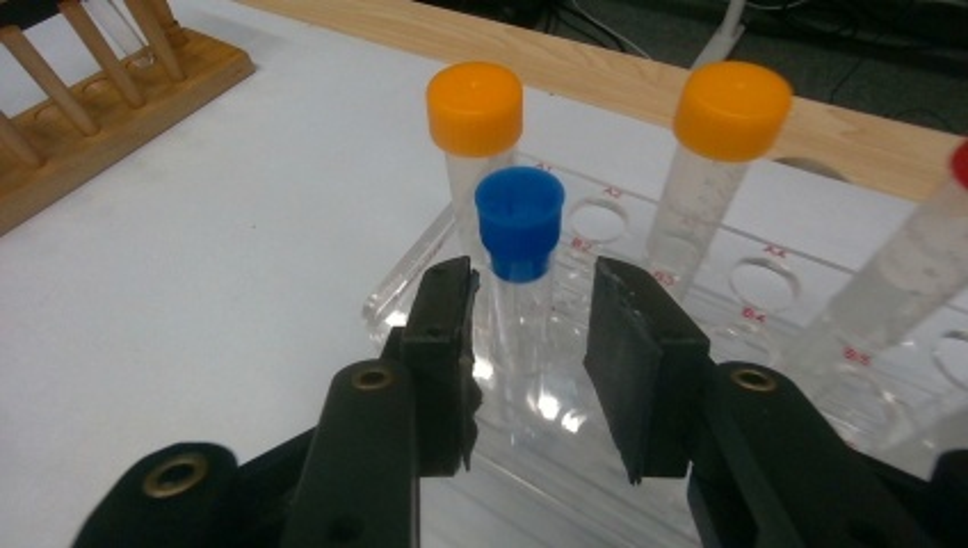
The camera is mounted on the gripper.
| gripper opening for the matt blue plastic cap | 14 mm |
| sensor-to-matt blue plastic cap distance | 90 mm |
